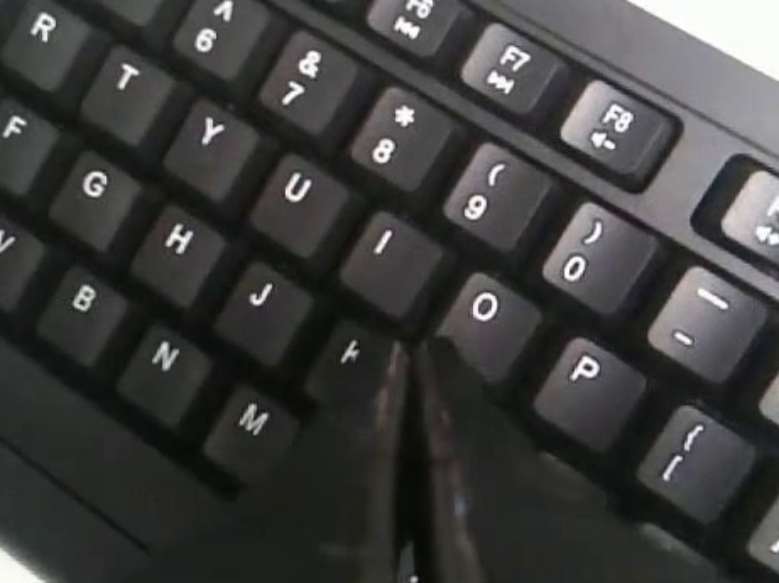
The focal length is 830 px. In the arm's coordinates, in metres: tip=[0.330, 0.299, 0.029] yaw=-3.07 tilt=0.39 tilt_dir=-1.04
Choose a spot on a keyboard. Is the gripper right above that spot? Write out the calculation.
Keyboard: pixel (215, 129)
Spot straight below the gripper: (427, 411)
Error right in the picture ≈ -0.040 m
Error up in the picture ≈ 0.047 m
Picture right, in the arm's axes = (cos(yaw), sin(yaw)) = (cos(-3.07), sin(-3.07)) = (-0.997, -0.072)
Picture up, in the arm's axes = (-sin(yaw), cos(yaw)) = (0.072, -0.997)
Move = error right · picture right + error up · picture up = -0.040 · (-0.997, -0.072) + 0.047 · (0.072, -0.997) = (0.043, -0.044) m
Goal = tip + move = (0.330, 0.299) + (0.043, -0.044) = (0.373, 0.255) m
Distance to move = √(0.043² + (-0.044)²) = 0.062 m
Lined up (within 0.02 m)? 0.062 ≥ 0.02, so no
